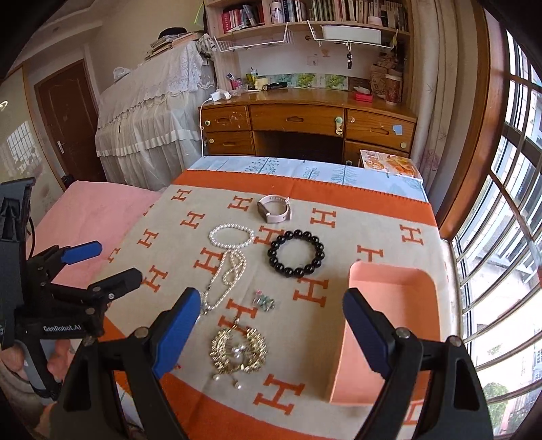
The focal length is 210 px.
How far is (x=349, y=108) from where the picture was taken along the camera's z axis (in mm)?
764

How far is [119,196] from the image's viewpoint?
0.804 meters

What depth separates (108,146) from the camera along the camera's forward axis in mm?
1414

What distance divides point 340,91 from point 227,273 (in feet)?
4.217

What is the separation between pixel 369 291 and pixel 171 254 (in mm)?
341

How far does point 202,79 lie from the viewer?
102.6cm

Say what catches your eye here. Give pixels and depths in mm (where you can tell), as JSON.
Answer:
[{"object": "door", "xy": [64, 118]}, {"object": "wooden desk", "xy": [304, 118], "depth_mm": 887}]

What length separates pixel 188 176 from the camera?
545 mm

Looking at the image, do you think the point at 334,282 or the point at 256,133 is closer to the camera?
the point at 334,282

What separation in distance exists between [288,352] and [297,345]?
0.016 meters

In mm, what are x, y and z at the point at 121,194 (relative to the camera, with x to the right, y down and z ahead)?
(-747, -195, 819)

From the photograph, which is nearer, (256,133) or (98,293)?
(98,293)

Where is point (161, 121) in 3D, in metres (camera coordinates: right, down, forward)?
(-0.717, -0.727, 1.065)

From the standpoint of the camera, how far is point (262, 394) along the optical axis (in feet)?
0.624

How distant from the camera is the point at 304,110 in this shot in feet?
2.810

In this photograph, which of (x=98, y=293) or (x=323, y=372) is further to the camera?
(x=323, y=372)

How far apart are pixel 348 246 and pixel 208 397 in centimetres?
30.6

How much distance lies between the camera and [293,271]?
0.973 feet
